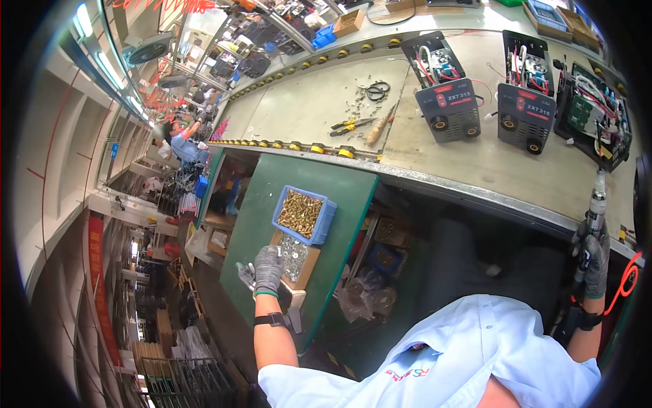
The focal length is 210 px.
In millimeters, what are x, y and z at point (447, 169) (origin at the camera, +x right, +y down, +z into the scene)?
(257, -79, 412)

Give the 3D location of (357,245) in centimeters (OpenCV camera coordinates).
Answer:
(15.1, 25.7, 128.8)

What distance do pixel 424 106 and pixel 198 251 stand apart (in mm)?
2320

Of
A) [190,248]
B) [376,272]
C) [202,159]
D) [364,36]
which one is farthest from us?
[190,248]

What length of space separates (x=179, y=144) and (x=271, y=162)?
162.5 cm

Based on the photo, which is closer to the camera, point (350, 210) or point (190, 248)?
point (350, 210)

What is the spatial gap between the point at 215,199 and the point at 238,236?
3.759 ft

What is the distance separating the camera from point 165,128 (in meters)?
1.618

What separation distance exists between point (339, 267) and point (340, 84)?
781 millimetres

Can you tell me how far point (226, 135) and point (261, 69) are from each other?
68.4 cm

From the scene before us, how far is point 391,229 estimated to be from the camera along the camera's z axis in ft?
3.692

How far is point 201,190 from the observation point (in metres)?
1.387

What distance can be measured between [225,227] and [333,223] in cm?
134.4

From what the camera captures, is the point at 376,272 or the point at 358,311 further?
the point at 376,272

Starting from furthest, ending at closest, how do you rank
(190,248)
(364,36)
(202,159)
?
(190,248)
(202,159)
(364,36)

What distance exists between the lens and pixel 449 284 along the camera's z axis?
0.493 meters

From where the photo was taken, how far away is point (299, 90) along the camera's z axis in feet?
3.499

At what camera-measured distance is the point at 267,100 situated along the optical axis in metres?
1.323

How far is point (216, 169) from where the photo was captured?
1.446m

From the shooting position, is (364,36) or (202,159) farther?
(202,159)

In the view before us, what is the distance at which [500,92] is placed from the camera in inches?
9.06

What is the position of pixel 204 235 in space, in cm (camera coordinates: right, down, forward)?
(-136.4, 32.3, 188.0)

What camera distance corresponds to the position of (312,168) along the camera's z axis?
69.7 centimetres
